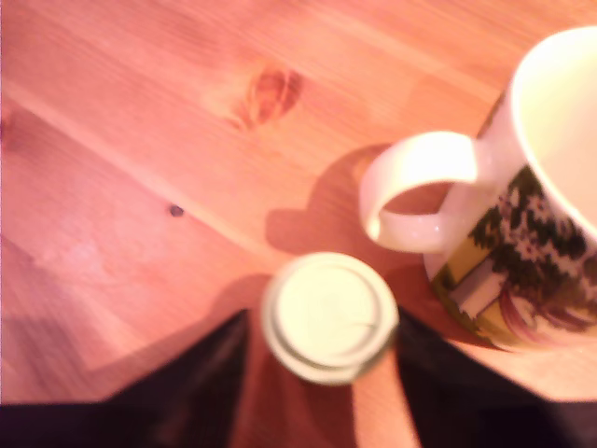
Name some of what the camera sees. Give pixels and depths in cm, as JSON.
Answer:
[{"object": "wooden worktop", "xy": [141, 141], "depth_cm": 18.4}]

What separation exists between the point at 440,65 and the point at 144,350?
7.73 inches

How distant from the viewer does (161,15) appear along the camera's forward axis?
22.1 cm

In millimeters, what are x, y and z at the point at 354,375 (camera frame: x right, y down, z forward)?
(14, 39, 112)

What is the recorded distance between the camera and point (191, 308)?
0.15 meters

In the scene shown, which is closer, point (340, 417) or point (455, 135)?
point (455, 135)

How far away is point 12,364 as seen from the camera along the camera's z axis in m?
0.14

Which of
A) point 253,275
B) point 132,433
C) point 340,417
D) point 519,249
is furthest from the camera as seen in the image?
point 253,275

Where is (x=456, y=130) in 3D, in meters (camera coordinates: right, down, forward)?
(0.075, -0.047, 0.203)

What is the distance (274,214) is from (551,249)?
103mm

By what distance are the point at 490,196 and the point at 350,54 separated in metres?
0.14

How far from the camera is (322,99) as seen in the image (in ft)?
0.67

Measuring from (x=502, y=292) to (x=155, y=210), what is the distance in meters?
0.13

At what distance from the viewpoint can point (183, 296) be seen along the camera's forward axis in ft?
0.51

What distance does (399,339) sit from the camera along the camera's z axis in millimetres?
114

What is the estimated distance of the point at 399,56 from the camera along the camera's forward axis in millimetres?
223

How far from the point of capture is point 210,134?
0.19 meters

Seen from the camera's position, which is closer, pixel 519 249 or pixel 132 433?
pixel 132 433
